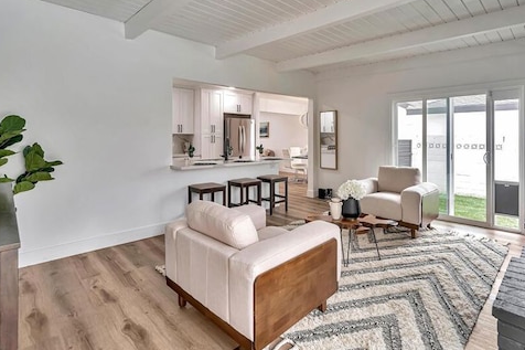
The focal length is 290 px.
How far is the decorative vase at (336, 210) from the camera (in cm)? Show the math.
Endpoints: (335, 197), (335, 220)
Actual span ≈ 23.0 cm
Apparent span = 220 - 197 = 23 px
Depth = focal length × actual span / apparent span = 290 × 23.0 / 23 = 290.0 cm
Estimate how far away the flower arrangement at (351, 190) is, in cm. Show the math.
Endpoints: (337, 191), (366, 191)
Actual span ≈ 30.3 cm
Apparent span = 366 - 337 = 29 px
Depth = focal length × actual span / apparent span = 290 × 30.3 / 29 = 303.0 cm
